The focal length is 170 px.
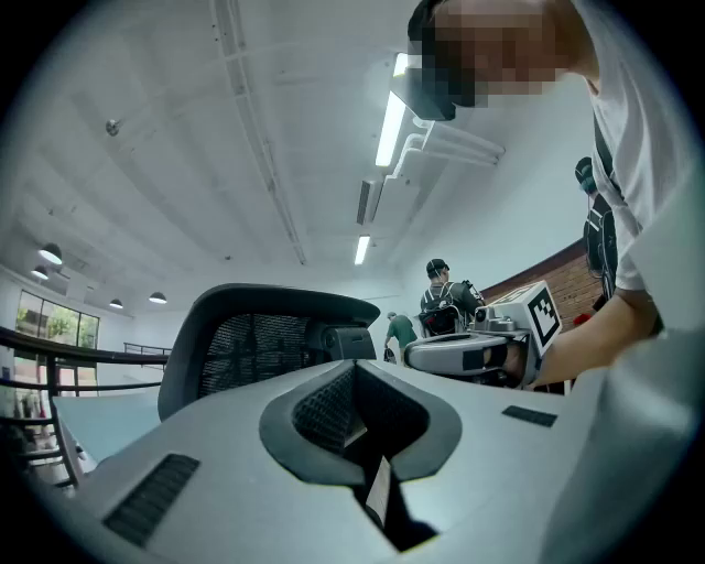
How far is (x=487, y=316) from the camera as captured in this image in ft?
0.57

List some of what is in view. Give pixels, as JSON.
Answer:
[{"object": "office chair", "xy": [264, 342]}, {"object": "white ceiling", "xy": [164, 110]}, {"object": "brick wall", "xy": [566, 282]}]

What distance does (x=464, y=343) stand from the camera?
4.84 inches

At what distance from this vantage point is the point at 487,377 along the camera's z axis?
0.12 meters

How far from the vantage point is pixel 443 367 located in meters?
0.12

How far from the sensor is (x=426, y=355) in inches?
5.17
